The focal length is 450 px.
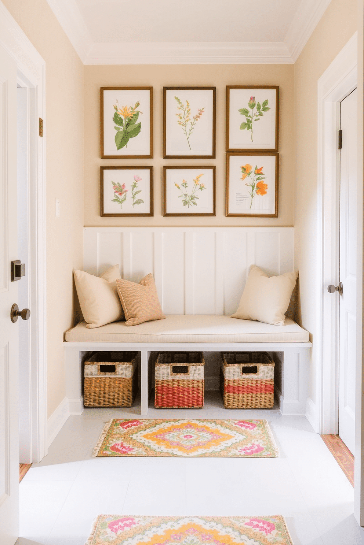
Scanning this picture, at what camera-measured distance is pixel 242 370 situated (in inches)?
123

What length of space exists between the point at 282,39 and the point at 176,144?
1080 millimetres

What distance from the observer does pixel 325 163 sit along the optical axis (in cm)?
266

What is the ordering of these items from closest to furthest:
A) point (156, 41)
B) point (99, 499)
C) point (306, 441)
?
point (99, 499)
point (306, 441)
point (156, 41)

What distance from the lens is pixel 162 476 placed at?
222 cm

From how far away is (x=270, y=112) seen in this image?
346 centimetres

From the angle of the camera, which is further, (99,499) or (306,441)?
(306,441)

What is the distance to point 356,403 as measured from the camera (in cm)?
191

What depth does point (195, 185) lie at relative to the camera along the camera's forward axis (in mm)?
3506

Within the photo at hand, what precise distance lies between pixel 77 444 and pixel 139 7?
107 inches

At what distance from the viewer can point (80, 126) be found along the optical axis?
338cm

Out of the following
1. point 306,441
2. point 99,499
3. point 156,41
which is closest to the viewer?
point 99,499

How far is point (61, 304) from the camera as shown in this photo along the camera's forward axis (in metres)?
2.90

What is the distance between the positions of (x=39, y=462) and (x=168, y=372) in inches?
39.0

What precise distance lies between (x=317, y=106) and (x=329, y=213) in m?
0.69

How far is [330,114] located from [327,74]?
0.22 metres

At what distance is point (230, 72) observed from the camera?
11.3 ft

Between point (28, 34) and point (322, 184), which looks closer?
point (28, 34)

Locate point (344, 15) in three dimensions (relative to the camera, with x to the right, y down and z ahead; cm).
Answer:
(82, -130, 224)

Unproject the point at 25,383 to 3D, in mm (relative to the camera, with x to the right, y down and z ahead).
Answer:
(-816, 580, 2326)

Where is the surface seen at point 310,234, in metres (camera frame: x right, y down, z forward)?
(0.86, -0.26, 2.99)

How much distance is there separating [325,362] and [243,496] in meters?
1.03

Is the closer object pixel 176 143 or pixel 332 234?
pixel 332 234
